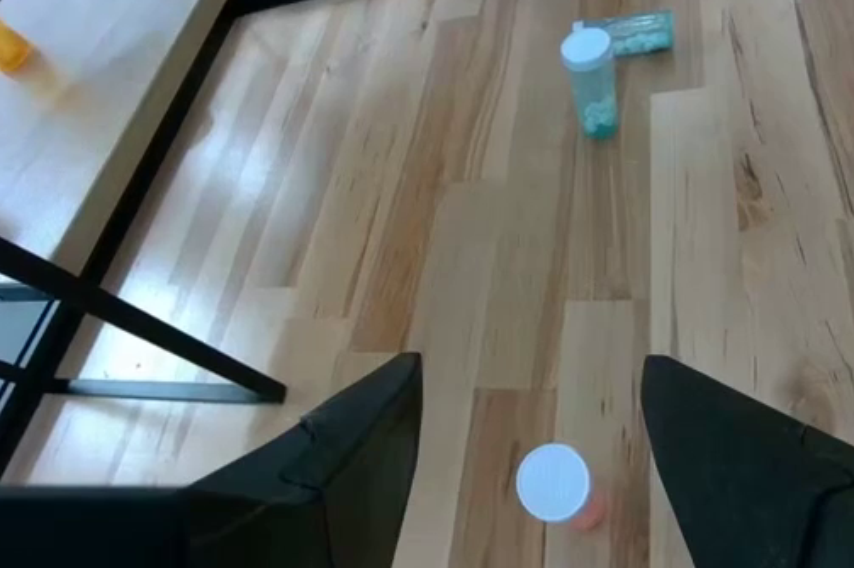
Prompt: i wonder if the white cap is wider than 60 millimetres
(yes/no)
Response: No.

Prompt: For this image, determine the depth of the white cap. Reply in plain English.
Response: It's 191 millimetres away.

